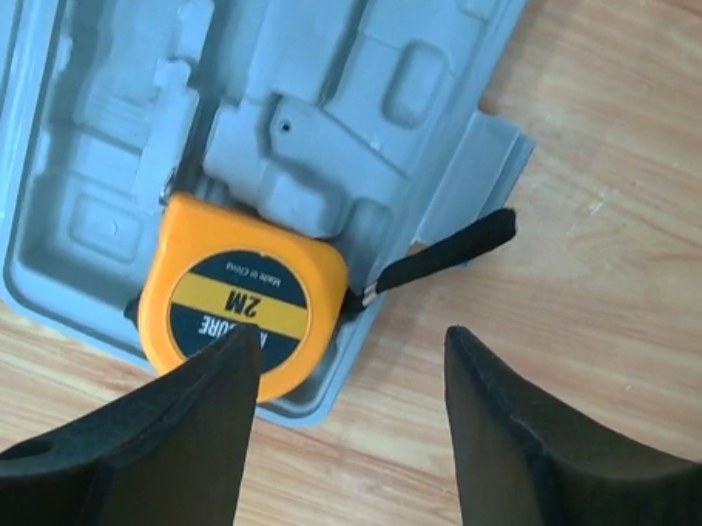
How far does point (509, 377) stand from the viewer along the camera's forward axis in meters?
0.108

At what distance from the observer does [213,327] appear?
180 mm

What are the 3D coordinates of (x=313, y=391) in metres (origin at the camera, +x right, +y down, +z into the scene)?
(-0.012, 0.043, 0.203)

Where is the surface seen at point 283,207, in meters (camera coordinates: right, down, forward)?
(-0.020, -0.017, 0.184)

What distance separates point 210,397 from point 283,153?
0.098 metres

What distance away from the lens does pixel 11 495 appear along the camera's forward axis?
0.162ft

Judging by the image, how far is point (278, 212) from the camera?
18.5 cm

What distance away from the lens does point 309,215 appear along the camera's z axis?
18.2 centimetres

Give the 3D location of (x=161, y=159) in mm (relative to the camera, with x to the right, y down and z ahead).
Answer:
(-58, -32, 186)

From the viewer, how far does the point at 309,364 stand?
0.623ft

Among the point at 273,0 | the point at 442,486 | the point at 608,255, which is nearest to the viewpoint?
the point at 273,0

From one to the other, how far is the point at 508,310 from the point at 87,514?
16.7 cm

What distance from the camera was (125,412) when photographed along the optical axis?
0.302 ft

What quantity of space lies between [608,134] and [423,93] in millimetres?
60

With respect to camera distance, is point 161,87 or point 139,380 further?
point 139,380

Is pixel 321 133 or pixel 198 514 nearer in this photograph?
pixel 198 514

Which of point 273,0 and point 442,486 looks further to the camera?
point 442,486

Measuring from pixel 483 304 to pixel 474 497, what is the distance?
0.108m

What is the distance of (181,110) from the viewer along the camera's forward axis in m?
0.180

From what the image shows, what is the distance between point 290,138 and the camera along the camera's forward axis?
0.606 feet

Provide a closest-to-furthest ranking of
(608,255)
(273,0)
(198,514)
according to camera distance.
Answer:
1. (198,514)
2. (273,0)
3. (608,255)

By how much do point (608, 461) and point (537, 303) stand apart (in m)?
0.142

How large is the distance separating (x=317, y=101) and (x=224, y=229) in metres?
0.046
